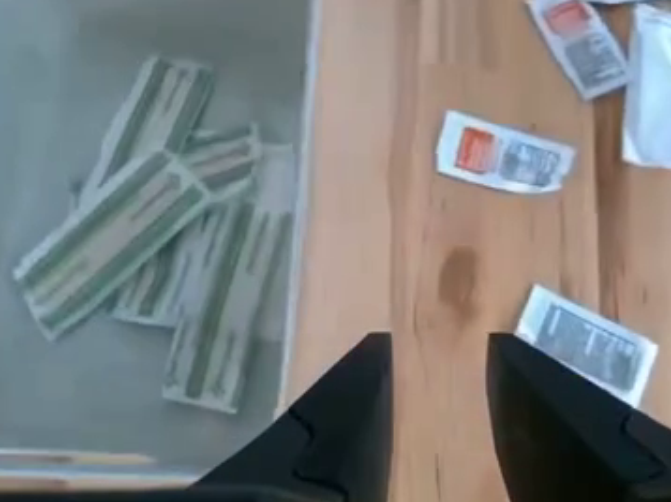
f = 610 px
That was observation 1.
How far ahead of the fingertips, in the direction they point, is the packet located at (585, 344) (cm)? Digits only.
14.3
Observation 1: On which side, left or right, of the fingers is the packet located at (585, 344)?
right
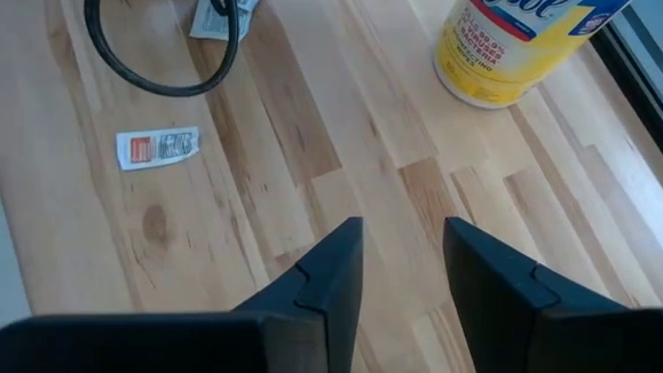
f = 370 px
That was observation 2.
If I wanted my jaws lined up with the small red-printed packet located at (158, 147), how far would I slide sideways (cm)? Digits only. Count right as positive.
-18.7
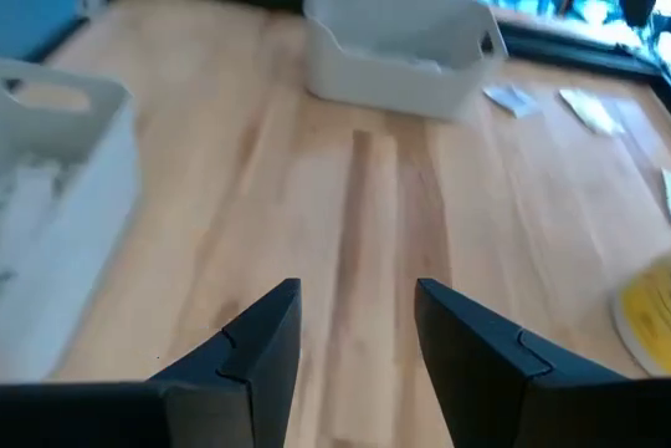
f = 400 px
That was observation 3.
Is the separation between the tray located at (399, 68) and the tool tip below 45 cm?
Yes
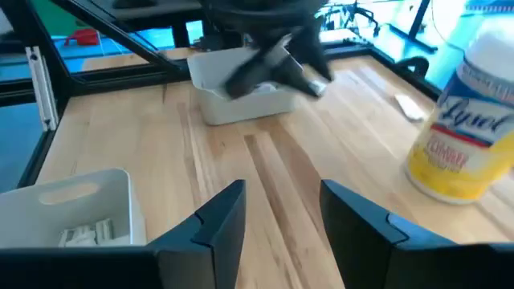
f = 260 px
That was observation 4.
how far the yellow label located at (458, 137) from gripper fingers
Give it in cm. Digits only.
28.8
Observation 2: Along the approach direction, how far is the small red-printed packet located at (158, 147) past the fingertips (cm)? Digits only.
19.1
